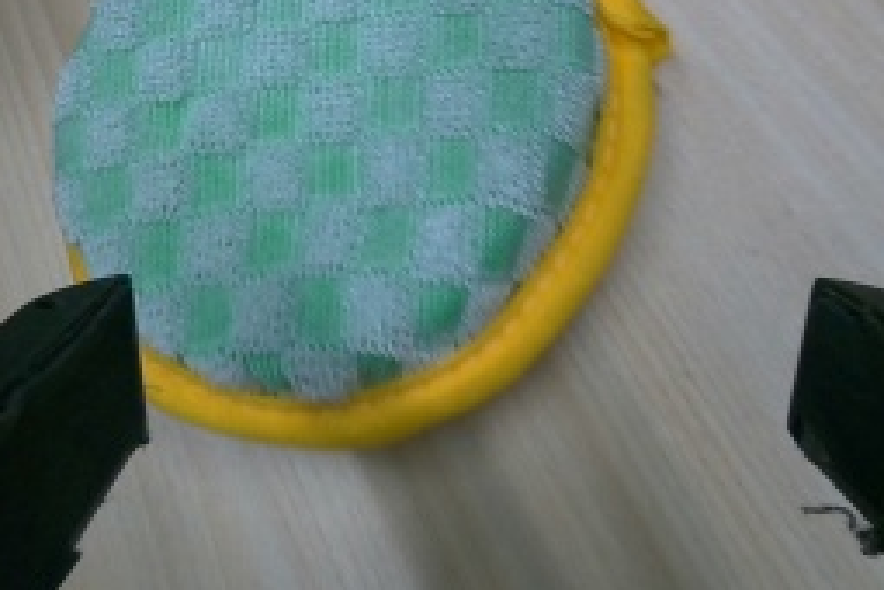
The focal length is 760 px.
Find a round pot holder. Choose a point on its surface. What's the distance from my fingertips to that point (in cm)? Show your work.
Where the fingertips would meet: pixel (460, 307), depth ≈ 11.2 cm
Round pot holder: pixel (355, 98), depth ≈ 12.9 cm
Ahead = object depth − fingertip depth = 12.9 − 11.2 = 1.7 cm
Right of the fingertips ≈ -1.7 cm
Down from the fingertips ≈ -3.5 cm
Distance = √(ahead² + right² + down²) = √(1.7² + (-1.7)² + (-3.5)²) = 4.2 cm
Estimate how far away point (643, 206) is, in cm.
14.8
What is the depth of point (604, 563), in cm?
13.2
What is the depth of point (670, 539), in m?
0.131
